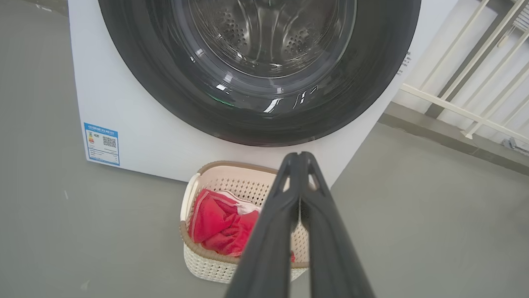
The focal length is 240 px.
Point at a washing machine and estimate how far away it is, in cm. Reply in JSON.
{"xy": [249, 46], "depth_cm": 47.3}
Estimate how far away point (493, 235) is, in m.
1.036
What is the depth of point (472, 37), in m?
1.571
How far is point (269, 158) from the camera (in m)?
0.586
